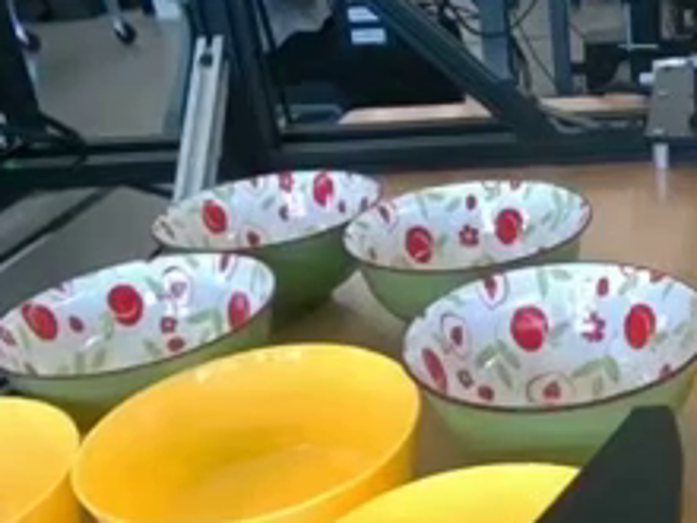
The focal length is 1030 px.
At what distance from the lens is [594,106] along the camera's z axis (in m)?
0.793

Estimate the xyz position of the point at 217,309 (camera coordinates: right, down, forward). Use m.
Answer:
(-0.060, 0.023, 0.521)

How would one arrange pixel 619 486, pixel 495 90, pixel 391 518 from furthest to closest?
pixel 495 90 → pixel 391 518 → pixel 619 486

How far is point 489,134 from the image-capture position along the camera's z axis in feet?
2.498

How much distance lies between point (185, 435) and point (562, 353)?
0.514 feet

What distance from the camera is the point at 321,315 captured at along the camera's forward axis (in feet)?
1.840

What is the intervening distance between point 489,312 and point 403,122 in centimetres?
38.2

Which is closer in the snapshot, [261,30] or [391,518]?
[391,518]

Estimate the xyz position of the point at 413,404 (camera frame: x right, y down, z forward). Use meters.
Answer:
(0.025, 0.053, 0.384)

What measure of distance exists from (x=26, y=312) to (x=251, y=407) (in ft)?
0.449

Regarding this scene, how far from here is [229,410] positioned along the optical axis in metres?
0.439

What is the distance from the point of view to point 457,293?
44.3cm

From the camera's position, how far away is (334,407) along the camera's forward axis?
1.409ft

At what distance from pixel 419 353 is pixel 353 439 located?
4.6cm

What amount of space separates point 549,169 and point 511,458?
38.9 centimetres

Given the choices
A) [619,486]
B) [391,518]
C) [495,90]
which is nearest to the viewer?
[619,486]

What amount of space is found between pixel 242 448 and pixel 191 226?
0.204 m

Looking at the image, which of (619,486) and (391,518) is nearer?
(619,486)

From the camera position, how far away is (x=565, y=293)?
1.443 ft

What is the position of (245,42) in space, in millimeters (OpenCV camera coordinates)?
(-69, -158, 780)

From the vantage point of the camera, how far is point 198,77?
0.771 meters

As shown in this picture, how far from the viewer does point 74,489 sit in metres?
0.395
